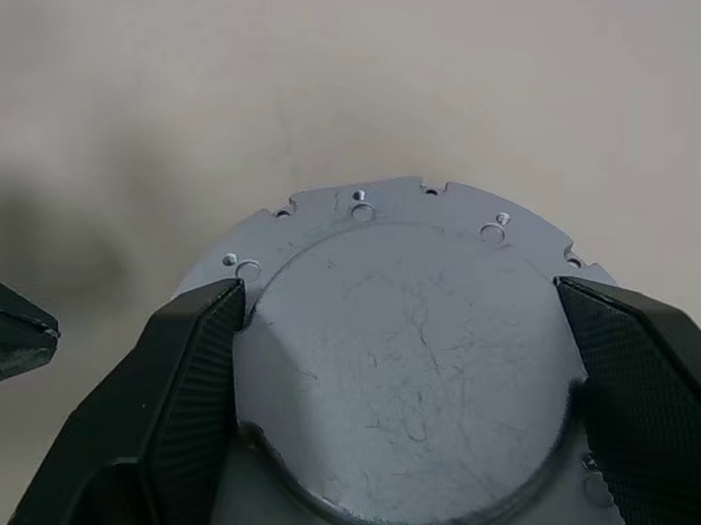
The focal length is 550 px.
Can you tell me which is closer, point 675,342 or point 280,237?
point 675,342

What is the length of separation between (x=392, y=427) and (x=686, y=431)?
3.7 cm

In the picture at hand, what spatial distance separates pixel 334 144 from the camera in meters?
0.173

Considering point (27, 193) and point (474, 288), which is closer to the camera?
point (474, 288)

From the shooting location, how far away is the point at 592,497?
79 millimetres

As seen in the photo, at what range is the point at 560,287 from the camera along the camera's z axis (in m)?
0.095

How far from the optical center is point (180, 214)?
15.8cm

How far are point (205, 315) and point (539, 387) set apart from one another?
5.2 centimetres

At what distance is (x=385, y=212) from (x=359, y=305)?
0.025 metres

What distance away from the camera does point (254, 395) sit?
0.084m

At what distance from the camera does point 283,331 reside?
0.090 metres

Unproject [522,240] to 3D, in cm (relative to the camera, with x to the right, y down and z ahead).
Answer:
(3.3, -0.4, 10.6)

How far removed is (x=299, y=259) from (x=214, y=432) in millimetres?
34

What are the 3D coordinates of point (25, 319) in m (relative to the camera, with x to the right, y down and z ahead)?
(-0.063, 0.011, 0.103)

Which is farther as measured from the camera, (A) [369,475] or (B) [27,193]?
(B) [27,193]

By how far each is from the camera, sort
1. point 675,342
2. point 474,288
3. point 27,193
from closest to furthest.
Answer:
point 675,342, point 474,288, point 27,193

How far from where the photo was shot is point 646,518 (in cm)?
7.0

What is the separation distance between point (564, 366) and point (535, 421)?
0.011m

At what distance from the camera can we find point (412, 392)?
0.276 ft

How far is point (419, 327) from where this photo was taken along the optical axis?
90 millimetres

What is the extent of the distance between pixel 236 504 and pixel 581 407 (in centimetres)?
5.4

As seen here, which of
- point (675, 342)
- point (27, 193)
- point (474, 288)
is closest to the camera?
point (675, 342)

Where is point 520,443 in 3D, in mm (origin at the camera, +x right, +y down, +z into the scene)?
(24, 26, 80)
